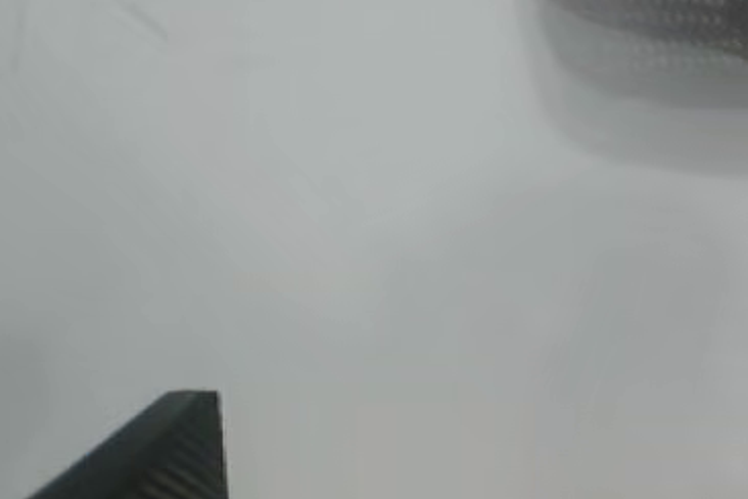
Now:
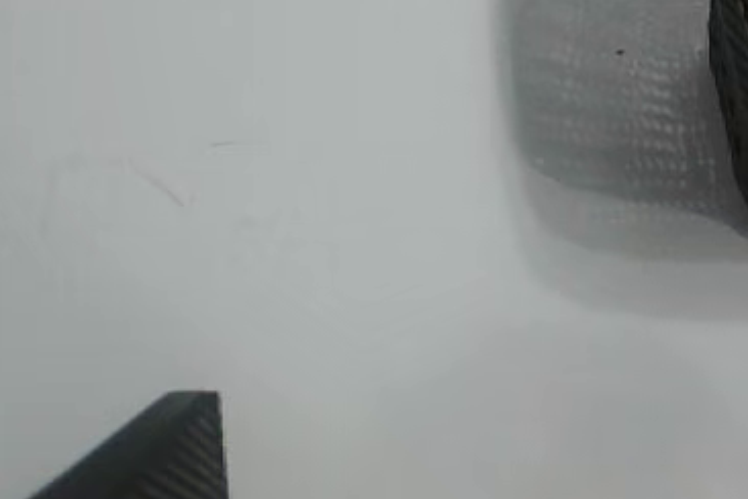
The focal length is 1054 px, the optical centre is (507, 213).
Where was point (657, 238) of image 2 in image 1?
[687, 82]
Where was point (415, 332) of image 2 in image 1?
[423, 185]
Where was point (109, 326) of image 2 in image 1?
[91, 173]
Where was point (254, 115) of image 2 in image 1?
out of view
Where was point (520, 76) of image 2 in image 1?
out of view
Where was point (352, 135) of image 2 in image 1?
out of view
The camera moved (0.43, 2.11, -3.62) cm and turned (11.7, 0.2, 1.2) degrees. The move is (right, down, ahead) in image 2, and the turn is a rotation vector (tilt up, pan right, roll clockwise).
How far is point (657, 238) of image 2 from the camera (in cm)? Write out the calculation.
In image 1: (687, 82)
Lens distortion: small
Without the rotation = (687, 82) rotated by (-11.7, -0.2, -1.2) degrees = (682, 294)
Shift in y = 294 − 238 = 56 px
Pixels from centre = 294 − 213 = 81 px
Depth = (focal length × move down − pixels from centre × move ahead) ÷ shift = (1054 × 2.11 − 81 × (-3.62)) ÷ 56 = (2223.94 − (-293.22)) ÷ 56 = 2517.16 ÷ 56 = 44.9 cm
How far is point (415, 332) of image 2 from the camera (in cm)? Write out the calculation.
In image 1: (423, 185)
Lens distortion: small
Without the rotation = (423, 185) rotated by (-11.7, -0.2, -1.2) degrees = (420, 404)
Shift in y = 404 − 332 = 72 px
Pixels from centre = 404 − 213 = 191 px
Depth = (focal length × move down − pixels from centre × move ahead) ÷ shift = (1054 × 2.11 − 191 × (-3.62)) ÷ 72 = (2223.94 − (-691.42)) ÷ 72 = 2915.36 ÷ 72 = 40.5 cm
